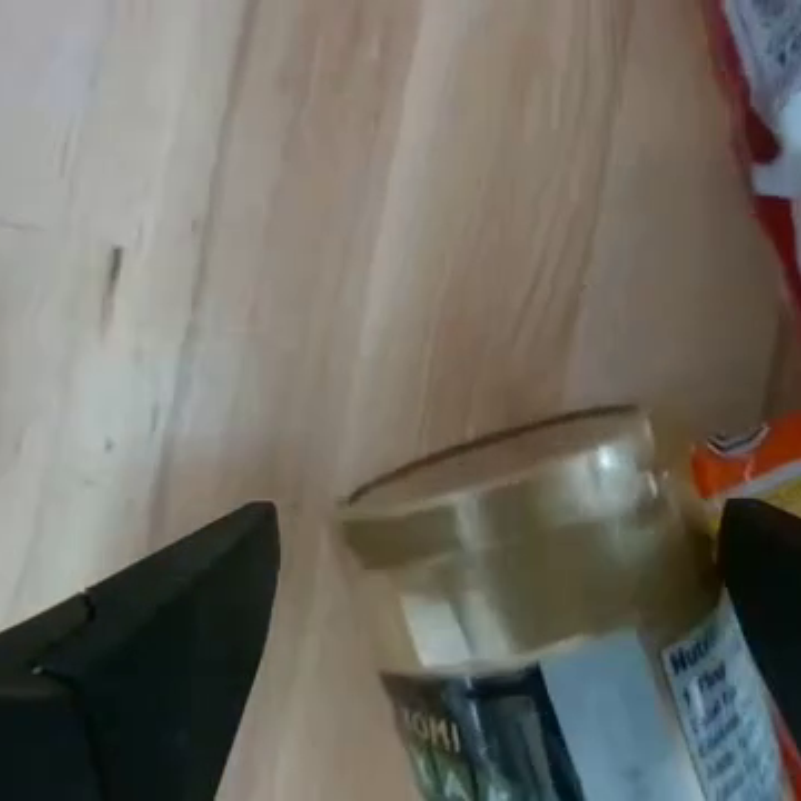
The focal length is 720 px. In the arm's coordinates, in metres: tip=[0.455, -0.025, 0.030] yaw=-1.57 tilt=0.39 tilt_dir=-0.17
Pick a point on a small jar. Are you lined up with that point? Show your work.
Small jar: pixel (570, 679)
Where the gripper would land: (511, 533)
Offset right in the image ≈ 0.005 m
Offset up in the image ≈ -0.016 m
Image right, in the arm's axes = (cos(yaw), sin(yaw)) = (cos(-1.57), sin(-1.57)) = (0.001, -1.000)
Image up, in the arm's axes = (-sin(yaw), cos(yaw)) = (1.000, 0.001)
Move = offset right × image right + offset up × image up = 0.005 × (0.001, -1.000) + (-0.016) × (1.000, 0.001) = (-0.016, -0.005) m
Target = tip + move = (0.455, -0.025) + (-0.016, -0.005) = (0.439, -0.030) m
Distance to move = √((-0.016)² + (-0.005)²) = 0.017 m
Lined up (within 0.02 m)? 0.017 < 0.02, so yes
